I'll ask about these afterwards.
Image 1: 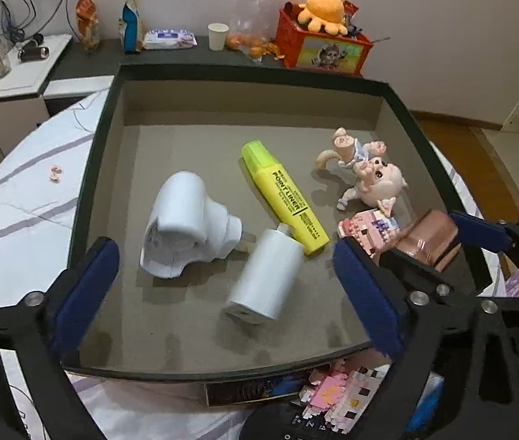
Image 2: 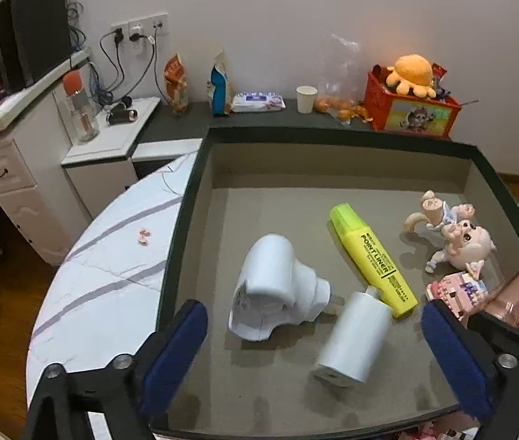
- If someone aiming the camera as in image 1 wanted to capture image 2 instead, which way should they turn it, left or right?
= left
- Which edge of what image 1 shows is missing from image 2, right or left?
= right
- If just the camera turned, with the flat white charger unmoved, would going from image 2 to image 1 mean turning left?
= no
